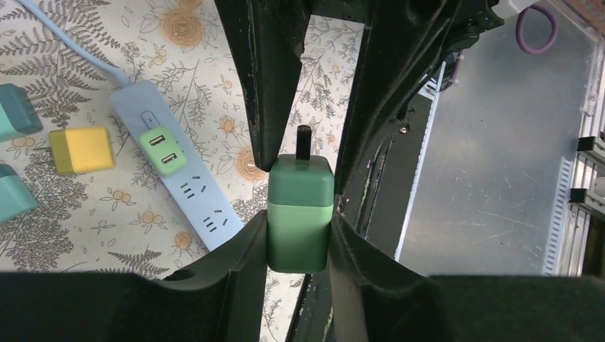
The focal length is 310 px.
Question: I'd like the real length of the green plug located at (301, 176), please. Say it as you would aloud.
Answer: six centimetres

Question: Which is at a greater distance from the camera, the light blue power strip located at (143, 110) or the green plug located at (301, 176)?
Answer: the light blue power strip

